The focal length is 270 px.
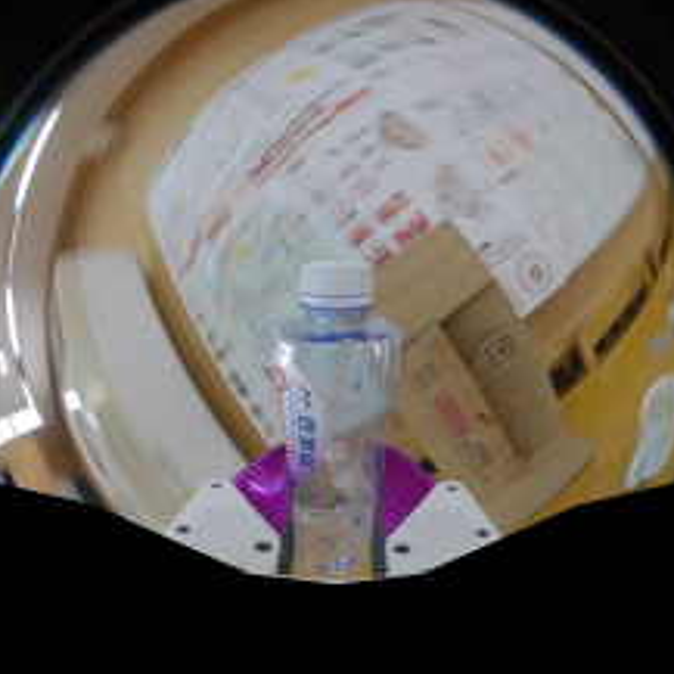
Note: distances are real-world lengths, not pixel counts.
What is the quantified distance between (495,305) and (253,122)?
799 mm

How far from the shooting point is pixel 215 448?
26.09 inches

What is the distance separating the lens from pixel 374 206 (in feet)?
1.72

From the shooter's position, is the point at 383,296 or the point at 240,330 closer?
the point at 383,296

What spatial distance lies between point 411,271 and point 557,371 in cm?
44.4

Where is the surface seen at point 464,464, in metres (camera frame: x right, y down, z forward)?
(0.186, 0.186, 0.334)

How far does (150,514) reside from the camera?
427 mm

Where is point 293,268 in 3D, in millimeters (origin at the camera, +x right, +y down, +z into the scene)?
(-101, -159, 614)

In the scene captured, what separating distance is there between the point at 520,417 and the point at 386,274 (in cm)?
30.9

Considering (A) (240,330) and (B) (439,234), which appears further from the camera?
(A) (240,330)

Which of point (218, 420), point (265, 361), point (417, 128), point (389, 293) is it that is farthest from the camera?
point (218, 420)

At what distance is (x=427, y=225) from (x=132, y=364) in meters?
0.80

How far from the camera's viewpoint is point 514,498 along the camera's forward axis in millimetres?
286

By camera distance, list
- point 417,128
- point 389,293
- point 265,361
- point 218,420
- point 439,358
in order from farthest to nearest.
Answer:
point 218,420
point 265,361
point 417,128
point 389,293
point 439,358

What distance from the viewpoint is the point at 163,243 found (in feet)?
2.56

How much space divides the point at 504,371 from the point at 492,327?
70 millimetres

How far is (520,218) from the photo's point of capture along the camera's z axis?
1.353 ft

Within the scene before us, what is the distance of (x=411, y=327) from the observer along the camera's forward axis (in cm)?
34.7

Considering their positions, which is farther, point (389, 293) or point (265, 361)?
point (265, 361)

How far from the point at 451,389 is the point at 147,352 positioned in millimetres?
774

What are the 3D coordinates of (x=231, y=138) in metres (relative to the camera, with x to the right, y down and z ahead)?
(-0.324, -0.613, 0.617)

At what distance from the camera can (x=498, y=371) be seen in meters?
0.35

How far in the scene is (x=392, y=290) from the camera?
35.1 centimetres
